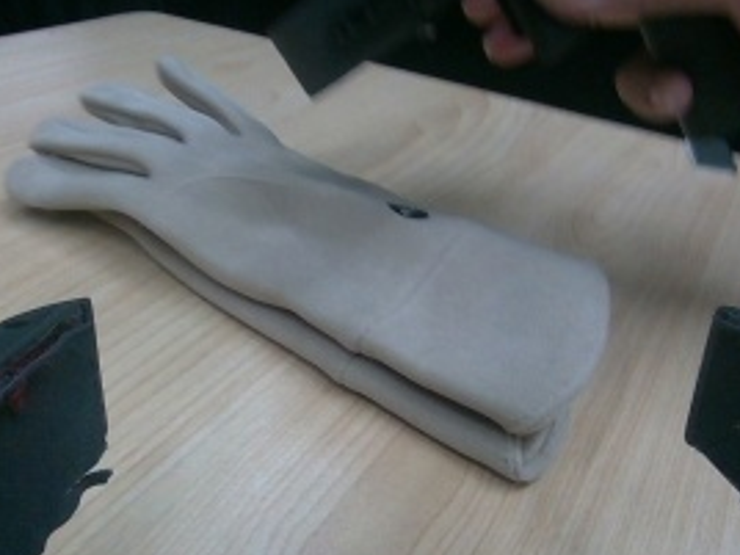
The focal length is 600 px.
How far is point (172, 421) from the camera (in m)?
0.171
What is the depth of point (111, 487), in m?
0.152
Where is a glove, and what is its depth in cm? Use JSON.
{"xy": [448, 318], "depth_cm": 17.8}
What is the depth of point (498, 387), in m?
0.160
